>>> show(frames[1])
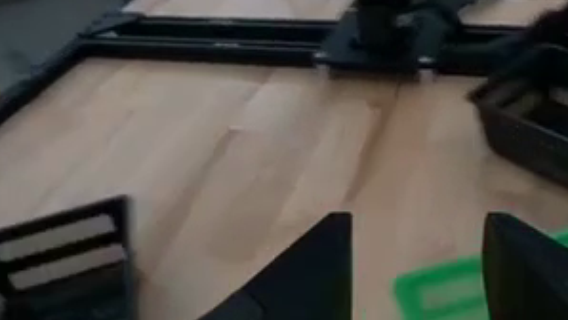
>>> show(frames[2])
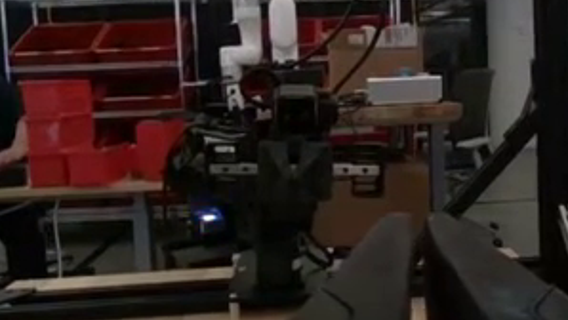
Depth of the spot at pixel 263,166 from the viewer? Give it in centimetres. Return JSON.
{"answer_cm": 62.0}

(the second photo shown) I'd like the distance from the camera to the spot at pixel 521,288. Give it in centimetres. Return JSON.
{"answer_cm": 7.3}

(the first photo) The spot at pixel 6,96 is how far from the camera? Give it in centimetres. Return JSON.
{"answer_cm": 68.5}

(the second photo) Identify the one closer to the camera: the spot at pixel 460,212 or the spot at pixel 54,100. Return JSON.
{"answer": "spot at pixel 460,212"}

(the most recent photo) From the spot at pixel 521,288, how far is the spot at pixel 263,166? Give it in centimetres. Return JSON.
{"answer_cm": 54.9}

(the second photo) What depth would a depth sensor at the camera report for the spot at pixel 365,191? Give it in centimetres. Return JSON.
{"answer_cm": 65.8}

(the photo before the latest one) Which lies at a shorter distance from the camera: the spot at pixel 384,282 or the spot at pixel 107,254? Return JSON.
{"answer": "spot at pixel 384,282"}

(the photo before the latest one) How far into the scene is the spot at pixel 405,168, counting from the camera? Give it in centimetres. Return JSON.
{"answer_cm": 49.6}

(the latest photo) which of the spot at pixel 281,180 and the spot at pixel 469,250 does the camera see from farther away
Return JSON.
{"answer": "spot at pixel 281,180"}

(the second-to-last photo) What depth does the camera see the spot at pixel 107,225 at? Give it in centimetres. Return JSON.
{"answer_cm": 44.9}

